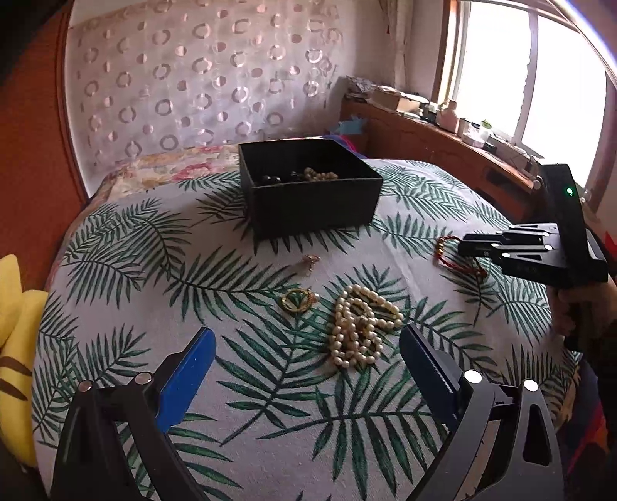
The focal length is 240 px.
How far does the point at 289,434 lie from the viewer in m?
0.108

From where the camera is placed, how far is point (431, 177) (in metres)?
0.385

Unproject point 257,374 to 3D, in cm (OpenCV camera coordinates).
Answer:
(-3.2, 6.9, 13.3)

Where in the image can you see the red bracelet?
(440, 249)

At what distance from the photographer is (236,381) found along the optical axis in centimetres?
12.8

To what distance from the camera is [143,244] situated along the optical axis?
0.205 metres

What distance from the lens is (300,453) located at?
10.0 cm

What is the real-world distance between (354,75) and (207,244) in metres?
2.376

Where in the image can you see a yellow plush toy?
[16,308]

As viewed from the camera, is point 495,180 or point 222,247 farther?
point 495,180

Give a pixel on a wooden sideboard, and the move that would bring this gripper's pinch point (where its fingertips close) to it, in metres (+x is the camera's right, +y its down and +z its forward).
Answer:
[443,146], offset (0.834, -0.749, 1.026)

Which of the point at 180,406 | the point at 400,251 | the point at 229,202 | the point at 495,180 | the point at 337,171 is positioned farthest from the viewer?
the point at 495,180

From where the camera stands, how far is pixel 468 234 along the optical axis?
239 millimetres

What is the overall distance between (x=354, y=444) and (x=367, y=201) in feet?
0.685

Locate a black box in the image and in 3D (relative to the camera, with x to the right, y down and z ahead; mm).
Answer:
(308, 188), at (1, -62, 194)

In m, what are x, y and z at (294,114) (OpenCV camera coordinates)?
(-0.123, -1.311, 1.809)

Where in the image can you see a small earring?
(311, 261)

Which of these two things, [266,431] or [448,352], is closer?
[266,431]

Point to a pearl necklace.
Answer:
[358, 323]

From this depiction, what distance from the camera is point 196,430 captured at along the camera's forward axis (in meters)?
0.101

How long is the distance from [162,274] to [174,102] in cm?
195.0

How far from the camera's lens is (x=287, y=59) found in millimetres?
1426

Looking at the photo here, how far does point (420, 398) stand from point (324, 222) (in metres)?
0.175
